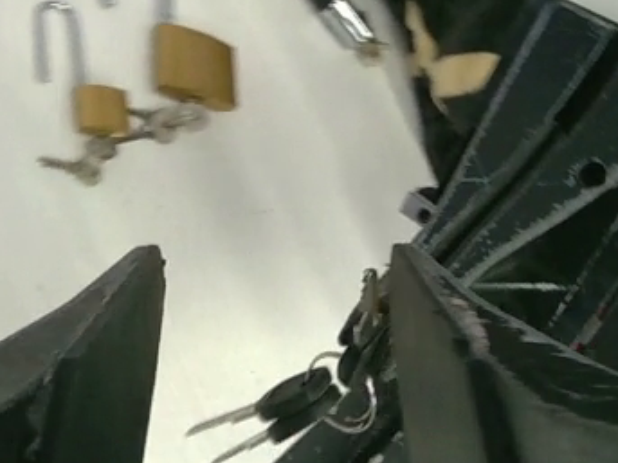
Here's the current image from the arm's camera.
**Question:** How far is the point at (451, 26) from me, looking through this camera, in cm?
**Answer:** 55.3 cm

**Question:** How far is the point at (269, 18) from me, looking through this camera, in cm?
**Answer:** 50.6 cm

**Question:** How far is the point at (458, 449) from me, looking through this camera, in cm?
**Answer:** 9.8 cm

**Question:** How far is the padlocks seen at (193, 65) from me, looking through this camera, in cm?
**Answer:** 42.4 cm

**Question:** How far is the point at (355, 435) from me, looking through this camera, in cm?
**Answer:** 46.8 cm

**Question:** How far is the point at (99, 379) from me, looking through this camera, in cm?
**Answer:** 10.3 cm

